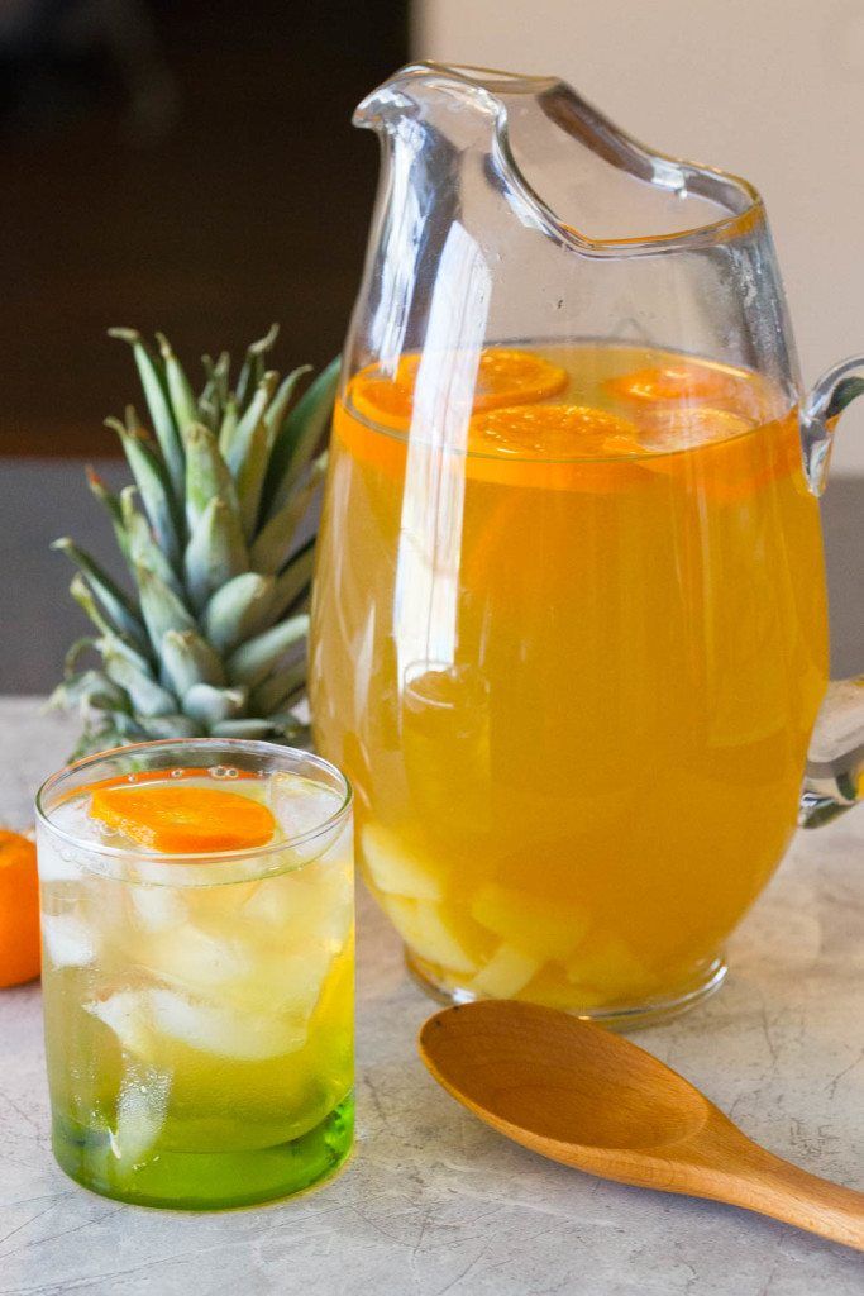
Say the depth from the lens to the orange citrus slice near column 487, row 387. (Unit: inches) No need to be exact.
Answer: Around 28in
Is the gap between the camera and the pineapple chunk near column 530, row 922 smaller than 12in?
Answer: No
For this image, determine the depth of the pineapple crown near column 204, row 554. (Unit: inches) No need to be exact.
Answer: Around 37in
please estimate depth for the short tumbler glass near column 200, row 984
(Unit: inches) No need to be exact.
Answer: Around 26in
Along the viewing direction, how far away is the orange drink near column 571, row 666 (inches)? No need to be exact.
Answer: Around 28in
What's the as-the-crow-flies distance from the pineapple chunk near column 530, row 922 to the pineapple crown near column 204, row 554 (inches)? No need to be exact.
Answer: Around 10in
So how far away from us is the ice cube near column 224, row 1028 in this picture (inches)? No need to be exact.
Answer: Around 26in
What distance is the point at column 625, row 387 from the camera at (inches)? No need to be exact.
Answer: Around 29in
